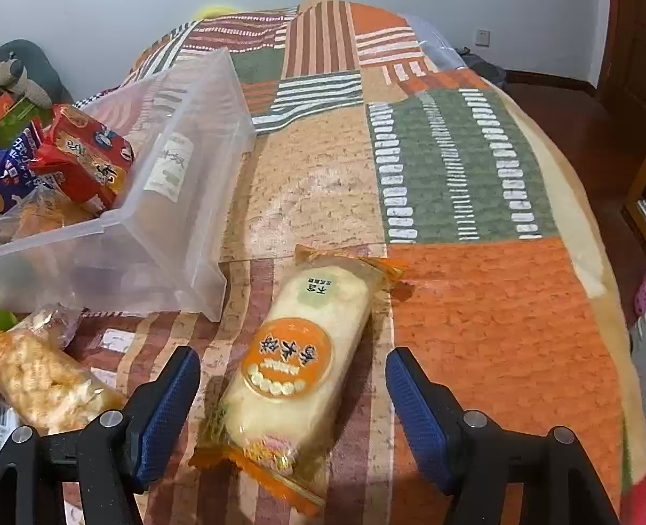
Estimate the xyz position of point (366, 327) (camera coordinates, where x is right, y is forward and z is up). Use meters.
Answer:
(0.018, 0.134, -0.027)

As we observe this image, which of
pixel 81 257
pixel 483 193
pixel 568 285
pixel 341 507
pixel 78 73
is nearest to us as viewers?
pixel 341 507

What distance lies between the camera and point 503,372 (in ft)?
0.363

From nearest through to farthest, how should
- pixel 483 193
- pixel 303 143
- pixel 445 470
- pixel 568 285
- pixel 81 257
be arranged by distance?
pixel 445 470 → pixel 81 257 → pixel 568 285 → pixel 483 193 → pixel 303 143

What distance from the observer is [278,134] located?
9.01 inches

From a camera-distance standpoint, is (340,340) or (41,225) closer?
(340,340)

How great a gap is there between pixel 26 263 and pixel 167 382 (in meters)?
0.107

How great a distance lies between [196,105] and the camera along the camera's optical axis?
0.142 metres

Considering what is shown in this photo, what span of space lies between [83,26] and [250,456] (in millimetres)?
1841

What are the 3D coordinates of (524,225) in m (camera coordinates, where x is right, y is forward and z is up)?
(0.109, 0.153, 0.020)

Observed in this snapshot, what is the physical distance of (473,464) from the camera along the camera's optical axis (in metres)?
0.057

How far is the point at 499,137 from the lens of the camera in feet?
0.565

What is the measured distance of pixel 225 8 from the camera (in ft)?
3.578

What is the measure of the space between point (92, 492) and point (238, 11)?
1.607m

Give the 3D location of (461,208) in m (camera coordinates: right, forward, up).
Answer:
(0.073, 0.162, 0.029)

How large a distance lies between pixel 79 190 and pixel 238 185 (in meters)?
0.101

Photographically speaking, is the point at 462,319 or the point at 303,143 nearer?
the point at 462,319

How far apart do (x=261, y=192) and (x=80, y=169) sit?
0.111 metres

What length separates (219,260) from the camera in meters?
0.169

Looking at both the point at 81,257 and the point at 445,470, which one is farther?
the point at 81,257

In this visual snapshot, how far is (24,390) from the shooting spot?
0.083 m

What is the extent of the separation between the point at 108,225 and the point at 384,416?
0.117 metres

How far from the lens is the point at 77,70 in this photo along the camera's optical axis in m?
1.119
